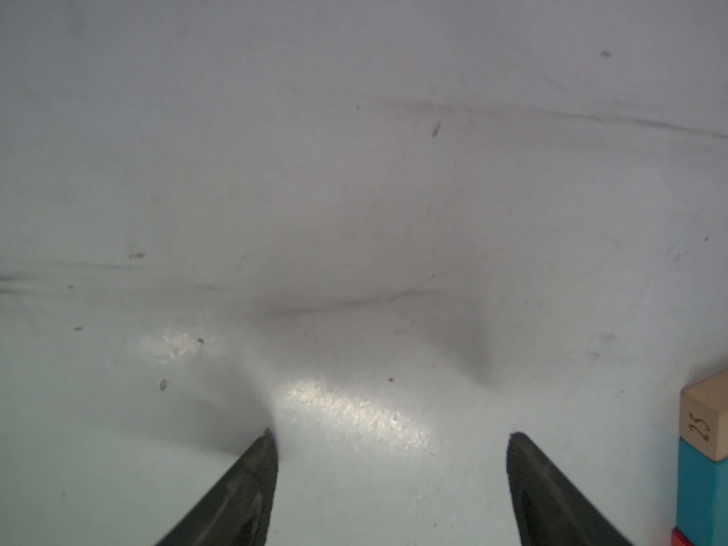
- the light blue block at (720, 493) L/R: Right
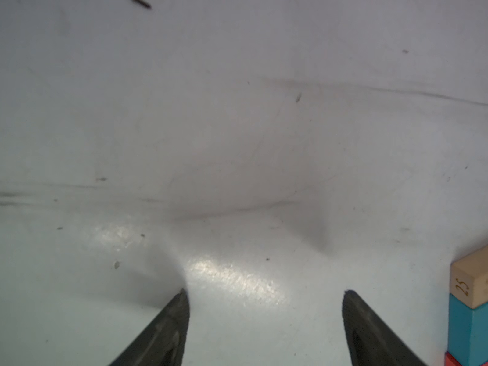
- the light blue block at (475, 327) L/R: Right
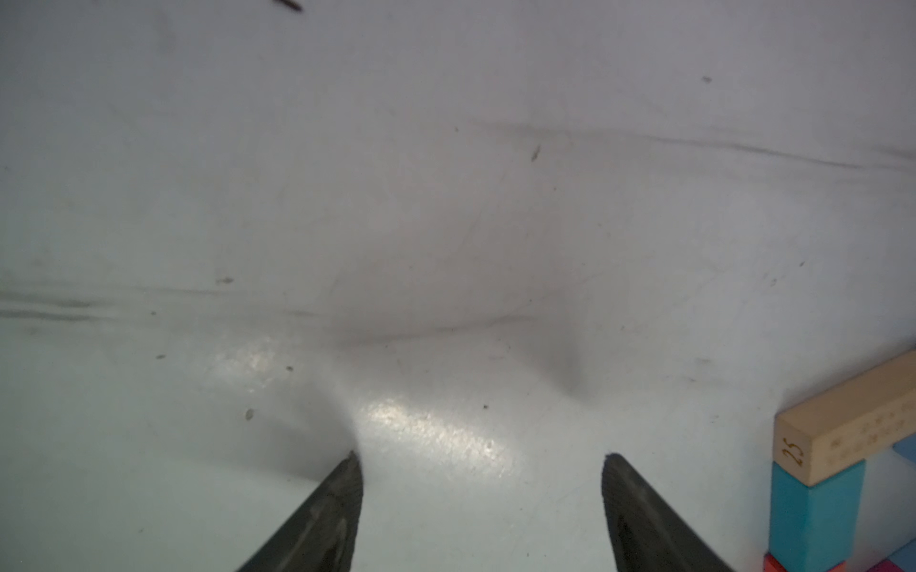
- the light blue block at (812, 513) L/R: Right
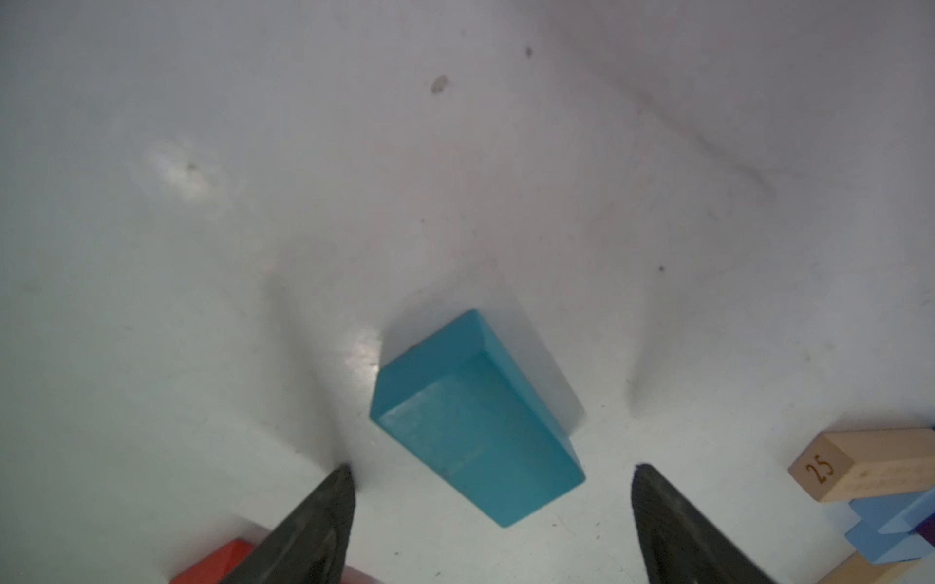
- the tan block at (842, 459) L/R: Right
